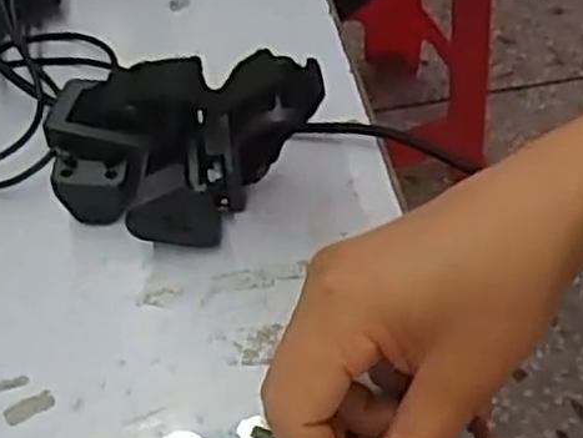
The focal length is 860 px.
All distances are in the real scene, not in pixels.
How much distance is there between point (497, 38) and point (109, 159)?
139.3cm

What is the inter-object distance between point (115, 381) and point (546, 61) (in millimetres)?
1406

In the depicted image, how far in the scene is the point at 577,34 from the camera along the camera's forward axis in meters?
1.653

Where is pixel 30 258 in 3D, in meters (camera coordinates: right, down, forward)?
(-0.118, 0.018, 0.386)

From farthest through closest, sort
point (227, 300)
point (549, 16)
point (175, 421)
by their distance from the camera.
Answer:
1. point (549, 16)
2. point (227, 300)
3. point (175, 421)

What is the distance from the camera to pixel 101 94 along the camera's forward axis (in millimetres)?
376

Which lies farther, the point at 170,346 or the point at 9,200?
the point at 9,200

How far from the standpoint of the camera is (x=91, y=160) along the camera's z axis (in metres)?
0.380

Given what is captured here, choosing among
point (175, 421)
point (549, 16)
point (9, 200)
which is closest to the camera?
point (175, 421)

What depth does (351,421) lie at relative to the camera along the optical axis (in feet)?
1.022

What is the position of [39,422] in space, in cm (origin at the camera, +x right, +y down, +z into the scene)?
(-9.9, 8.0, 33.1)

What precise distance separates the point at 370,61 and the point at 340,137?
1211mm

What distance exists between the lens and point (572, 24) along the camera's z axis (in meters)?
1.672

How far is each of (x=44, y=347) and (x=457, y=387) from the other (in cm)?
17.6

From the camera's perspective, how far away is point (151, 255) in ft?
1.244

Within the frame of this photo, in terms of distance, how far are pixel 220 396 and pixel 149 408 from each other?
0.093 ft

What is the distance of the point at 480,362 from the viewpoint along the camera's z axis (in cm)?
27.2

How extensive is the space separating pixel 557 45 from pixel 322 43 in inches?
49.76

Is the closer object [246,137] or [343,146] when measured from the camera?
[246,137]

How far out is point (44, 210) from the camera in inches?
15.83

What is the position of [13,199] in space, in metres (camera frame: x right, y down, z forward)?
(-0.132, -0.009, 0.405)

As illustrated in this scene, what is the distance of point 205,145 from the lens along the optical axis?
1.211 feet

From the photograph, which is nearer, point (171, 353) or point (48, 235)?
point (171, 353)
